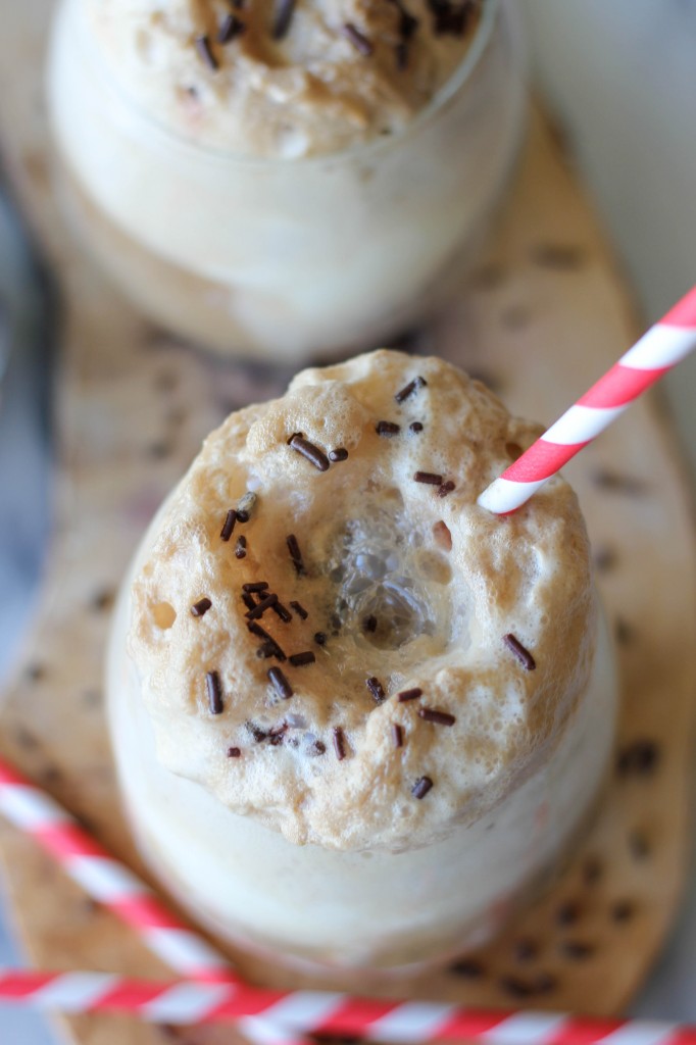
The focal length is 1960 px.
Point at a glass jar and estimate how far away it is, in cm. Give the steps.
Position in the image: (379, 623)
Edges: (342, 973), (384, 351)
Size in pixels = √((384 - 342)² + (973 - 351)²) = 623 px
Actual size ≈ 9.3 cm
Depth = focal length × actual size / size in pixels = 1960 × 9.3 / 623 = 29.3 cm
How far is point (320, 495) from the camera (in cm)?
29.5
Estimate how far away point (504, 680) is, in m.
0.28
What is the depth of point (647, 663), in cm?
38.7
